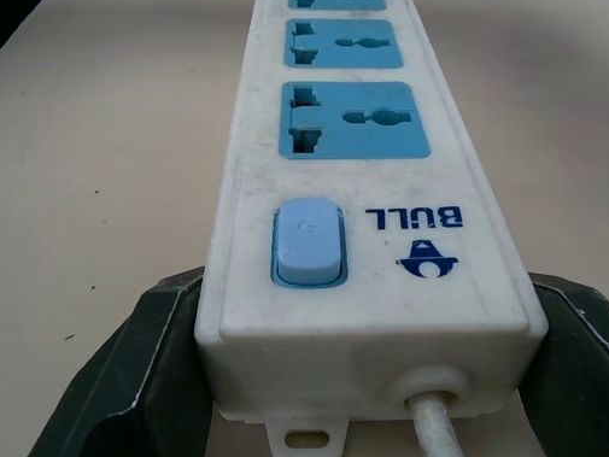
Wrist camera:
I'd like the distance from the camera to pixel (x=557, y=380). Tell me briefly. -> Seen from the camera, pixel (x=557, y=380) lies at a depth of 7.0cm.
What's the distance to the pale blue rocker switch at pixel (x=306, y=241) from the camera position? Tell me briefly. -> The pale blue rocker switch at pixel (x=306, y=241) has a depth from the camera of 7.6cm.
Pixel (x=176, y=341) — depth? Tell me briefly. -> Pixel (x=176, y=341) appears at a camera distance of 6.8cm.
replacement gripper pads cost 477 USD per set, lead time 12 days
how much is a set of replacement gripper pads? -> A set of replacement gripper pads costs 477 USD.
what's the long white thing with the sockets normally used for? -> powering several plug-in devices
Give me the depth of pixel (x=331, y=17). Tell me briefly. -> Pixel (x=331, y=17) lies at roughly 14.7cm from the camera.
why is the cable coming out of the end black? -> it isn't, the cable is white
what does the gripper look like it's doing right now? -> It seems to be gripping or handling a white power strip over a light-coloured surface.
